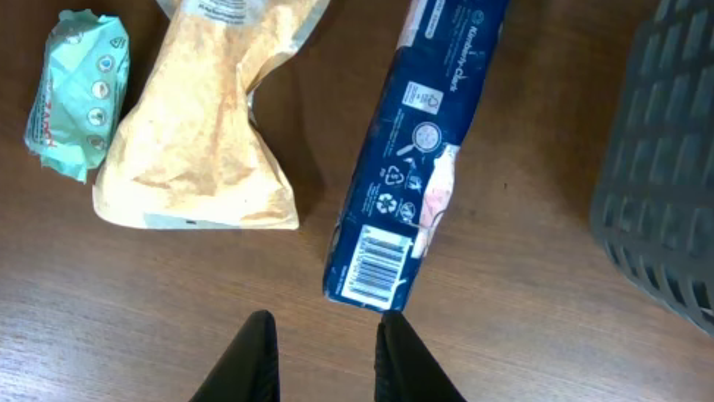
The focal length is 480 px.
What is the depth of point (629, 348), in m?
0.36
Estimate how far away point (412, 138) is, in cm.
28.2
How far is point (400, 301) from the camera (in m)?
0.29
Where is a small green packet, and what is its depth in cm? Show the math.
Location: (81, 94)
Edges: (61, 174), (98, 15)
Size in the image = √((98 - 61)² + (174 - 15)²) = 163 px
Actual size ≈ 11.1 cm
Depth = focal length · actual size / size in the image = 480 · 11.1 / 163 = 32.7 cm
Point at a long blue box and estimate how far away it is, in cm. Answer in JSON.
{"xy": [425, 123], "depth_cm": 28.2}
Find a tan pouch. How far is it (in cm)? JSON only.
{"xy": [205, 94], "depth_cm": 33.0}
